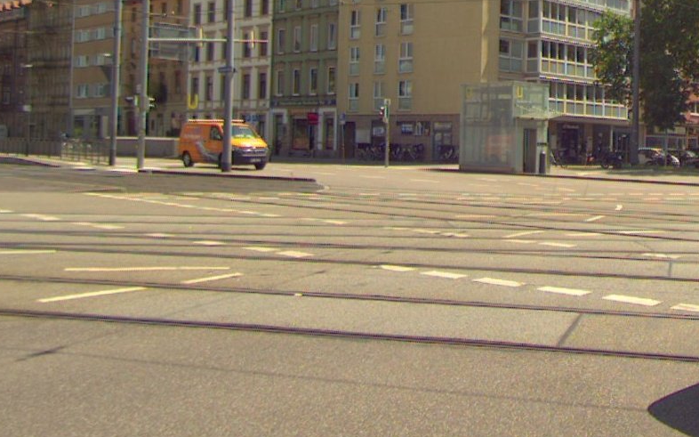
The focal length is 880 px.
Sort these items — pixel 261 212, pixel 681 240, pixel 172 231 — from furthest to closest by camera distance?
pixel 261 212, pixel 172 231, pixel 681 240

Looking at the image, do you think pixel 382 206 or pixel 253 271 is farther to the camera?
pixel 382 206

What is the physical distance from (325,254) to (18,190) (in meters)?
11.3

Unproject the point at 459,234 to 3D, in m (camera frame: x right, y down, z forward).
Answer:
(1.50, 0.22, 11.99)

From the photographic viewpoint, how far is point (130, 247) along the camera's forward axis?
415 inches

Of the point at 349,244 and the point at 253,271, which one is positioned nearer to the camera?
the point at 253,271

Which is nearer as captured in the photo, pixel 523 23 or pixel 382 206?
pixel 382 206

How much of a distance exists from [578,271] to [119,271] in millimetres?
4364

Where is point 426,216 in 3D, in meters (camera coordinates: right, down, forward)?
(1.29, -0.03, 14.70)

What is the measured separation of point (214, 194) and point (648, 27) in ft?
141

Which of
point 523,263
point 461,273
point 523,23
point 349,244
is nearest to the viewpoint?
point 461,273

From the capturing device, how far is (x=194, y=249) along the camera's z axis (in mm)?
10281

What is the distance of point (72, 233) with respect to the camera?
1203cm

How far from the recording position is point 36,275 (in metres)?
8.65

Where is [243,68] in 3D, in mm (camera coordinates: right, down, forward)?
(-9274, -12988, 80959)

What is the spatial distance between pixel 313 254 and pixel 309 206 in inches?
257

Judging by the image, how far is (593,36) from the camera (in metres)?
56.1

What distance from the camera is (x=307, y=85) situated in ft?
239

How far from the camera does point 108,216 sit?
14.1 meters

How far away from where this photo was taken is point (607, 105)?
214ft

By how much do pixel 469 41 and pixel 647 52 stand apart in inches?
481

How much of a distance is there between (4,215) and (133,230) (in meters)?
2.81

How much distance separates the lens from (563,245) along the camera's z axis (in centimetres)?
1094
